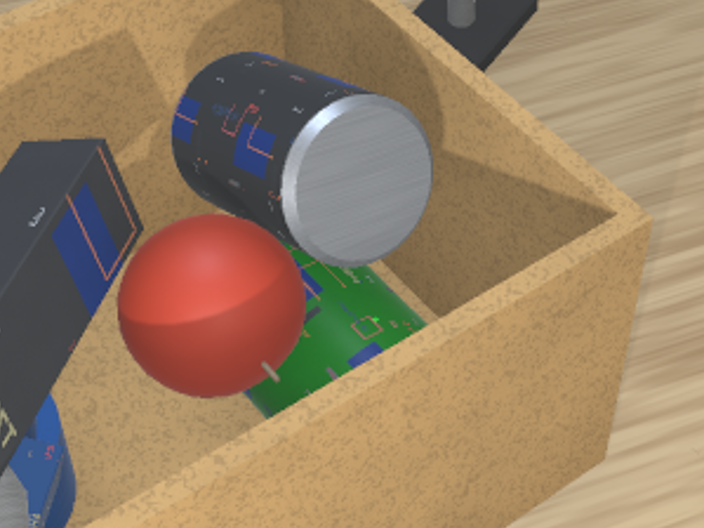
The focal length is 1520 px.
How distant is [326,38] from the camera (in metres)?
0.756

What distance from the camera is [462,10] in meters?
0.923

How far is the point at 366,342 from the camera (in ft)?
2.212

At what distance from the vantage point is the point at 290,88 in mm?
654
